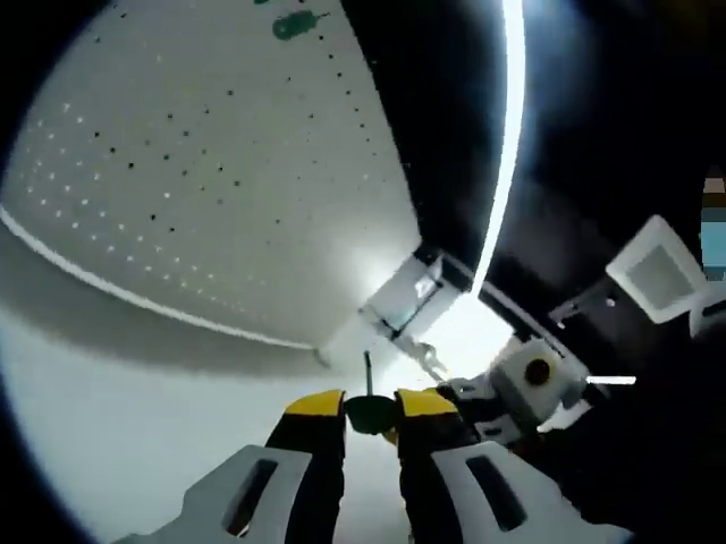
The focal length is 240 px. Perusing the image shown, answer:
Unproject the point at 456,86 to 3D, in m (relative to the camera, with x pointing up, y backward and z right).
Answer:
(1.785, -1.621, 0.846)

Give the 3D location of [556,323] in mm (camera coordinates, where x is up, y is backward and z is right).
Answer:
(-875, -3437, 3566)

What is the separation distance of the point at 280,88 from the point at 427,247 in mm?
5247

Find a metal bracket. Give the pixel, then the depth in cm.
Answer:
(408, 292), 517.8 cm

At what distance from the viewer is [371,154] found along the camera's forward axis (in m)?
0.30

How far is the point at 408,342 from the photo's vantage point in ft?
11.81

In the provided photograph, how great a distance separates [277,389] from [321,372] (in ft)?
0.56

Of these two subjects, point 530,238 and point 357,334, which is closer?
point 357,334

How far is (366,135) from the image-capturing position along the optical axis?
0.27m

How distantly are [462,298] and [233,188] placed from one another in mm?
5581

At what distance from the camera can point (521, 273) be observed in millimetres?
3449

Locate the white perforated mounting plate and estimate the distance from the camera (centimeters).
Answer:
[204, 170], 16.9 centimeters

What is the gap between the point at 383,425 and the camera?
0.10 meters

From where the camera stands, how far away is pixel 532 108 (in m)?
1.30

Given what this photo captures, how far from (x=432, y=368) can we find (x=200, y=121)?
3734mm

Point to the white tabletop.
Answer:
(136, 431)

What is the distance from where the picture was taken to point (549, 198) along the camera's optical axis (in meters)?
1.97

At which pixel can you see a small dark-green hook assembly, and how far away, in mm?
[365,410], 102 mm

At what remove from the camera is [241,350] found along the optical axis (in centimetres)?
30.5

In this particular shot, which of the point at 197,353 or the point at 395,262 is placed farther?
the point at 395,262

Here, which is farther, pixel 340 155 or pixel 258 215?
pixel 340 155
